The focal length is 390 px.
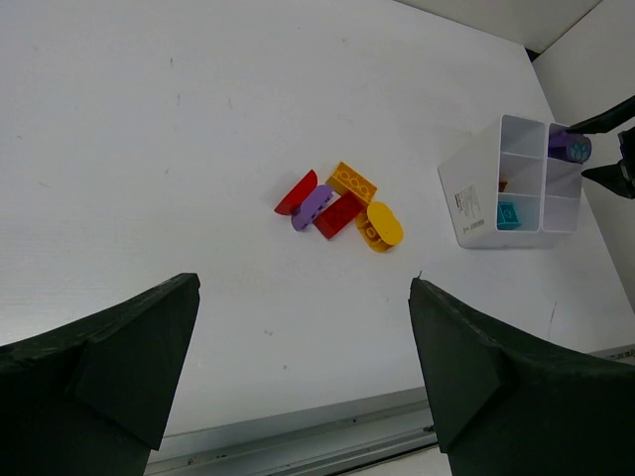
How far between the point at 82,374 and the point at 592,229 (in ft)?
2.973

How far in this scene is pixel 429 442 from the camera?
1.497 ft

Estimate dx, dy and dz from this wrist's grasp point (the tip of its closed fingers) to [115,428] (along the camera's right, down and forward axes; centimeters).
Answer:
(-4.1, 2.7, -6.0)

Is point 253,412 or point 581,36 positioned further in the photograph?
point 581,36

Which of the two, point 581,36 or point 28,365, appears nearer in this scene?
point 28,365

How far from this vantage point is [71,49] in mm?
439

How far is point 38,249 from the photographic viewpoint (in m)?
0.356

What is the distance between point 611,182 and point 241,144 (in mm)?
504

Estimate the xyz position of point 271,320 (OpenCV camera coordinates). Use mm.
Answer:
(-50, 86, 424)

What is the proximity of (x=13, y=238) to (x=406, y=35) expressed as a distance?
69.9 centimetres

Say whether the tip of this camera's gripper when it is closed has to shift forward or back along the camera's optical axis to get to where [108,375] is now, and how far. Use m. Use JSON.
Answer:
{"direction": "back", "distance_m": 0.063}

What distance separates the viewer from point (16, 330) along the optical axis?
328 millimetres

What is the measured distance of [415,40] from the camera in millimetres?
734

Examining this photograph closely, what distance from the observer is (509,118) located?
530mm

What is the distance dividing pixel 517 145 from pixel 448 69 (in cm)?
24.8

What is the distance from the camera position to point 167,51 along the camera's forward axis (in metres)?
0.492

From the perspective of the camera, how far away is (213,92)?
1.636 feet

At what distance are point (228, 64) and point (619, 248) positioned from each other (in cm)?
81.2

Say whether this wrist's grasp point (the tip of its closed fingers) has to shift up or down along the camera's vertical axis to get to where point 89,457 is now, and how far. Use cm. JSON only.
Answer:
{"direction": "down", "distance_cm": 2.9}

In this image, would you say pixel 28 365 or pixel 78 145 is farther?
pixel 78 145

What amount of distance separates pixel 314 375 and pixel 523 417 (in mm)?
375

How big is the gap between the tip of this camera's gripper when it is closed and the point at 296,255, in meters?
0.317

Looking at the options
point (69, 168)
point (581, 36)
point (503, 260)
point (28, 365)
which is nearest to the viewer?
point (28, 365)

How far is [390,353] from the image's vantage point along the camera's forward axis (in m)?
0.472

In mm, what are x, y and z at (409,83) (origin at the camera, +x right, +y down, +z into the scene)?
(160, -276, 678)

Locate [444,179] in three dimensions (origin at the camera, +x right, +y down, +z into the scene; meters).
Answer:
(0.200, -0.097, 0.614)

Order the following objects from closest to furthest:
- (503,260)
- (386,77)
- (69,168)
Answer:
(69,168), (503,260), (386,77)
